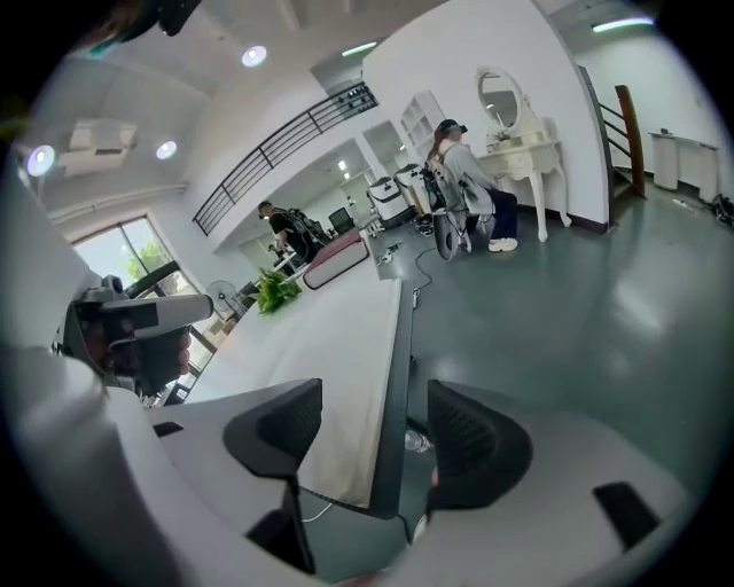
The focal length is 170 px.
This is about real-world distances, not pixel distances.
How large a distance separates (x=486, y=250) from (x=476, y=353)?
1.060 m

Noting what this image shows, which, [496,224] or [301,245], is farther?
[301,245]

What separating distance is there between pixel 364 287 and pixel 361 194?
7.531 meters

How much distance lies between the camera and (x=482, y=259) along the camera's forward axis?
134.8 cm

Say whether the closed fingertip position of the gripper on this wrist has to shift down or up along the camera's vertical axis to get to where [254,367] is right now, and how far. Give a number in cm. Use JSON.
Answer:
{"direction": "down", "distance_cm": 7.5}

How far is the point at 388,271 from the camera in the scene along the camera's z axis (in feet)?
6.941

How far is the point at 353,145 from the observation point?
3655mm

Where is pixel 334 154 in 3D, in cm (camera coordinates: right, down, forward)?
(-96.7, -355.0, 362.2)

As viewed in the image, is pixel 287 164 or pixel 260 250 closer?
pixel 287 164

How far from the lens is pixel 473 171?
1064mm

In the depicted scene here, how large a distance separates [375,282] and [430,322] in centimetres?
99.8

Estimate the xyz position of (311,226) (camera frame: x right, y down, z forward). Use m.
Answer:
(-0.858, -0.956, 2.263)

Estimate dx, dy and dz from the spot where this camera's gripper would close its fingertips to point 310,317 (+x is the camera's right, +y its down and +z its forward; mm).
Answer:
(-102, -14, 184)

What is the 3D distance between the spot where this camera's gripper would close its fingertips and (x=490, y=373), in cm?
88.1

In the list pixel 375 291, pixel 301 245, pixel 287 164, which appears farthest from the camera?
pixel 287 164

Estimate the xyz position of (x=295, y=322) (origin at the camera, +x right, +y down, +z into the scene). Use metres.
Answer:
(-0.145, 0.053, 0.307)

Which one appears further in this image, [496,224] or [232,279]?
[232,279]

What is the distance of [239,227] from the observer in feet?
12.930

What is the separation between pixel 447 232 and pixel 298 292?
4.757ft

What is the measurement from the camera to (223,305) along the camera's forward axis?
3439 millimetres

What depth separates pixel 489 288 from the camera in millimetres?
1086

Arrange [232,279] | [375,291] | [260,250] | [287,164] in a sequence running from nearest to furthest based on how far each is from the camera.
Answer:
[375,291] < [287,164] < [232,279] < [260,250]

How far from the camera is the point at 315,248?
2.360 metres

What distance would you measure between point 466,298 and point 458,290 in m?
0.119

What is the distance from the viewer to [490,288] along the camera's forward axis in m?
1.081

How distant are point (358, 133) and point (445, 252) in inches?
152.38

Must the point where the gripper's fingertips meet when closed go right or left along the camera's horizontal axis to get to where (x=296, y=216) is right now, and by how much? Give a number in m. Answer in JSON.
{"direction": "left", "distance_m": 0.999}
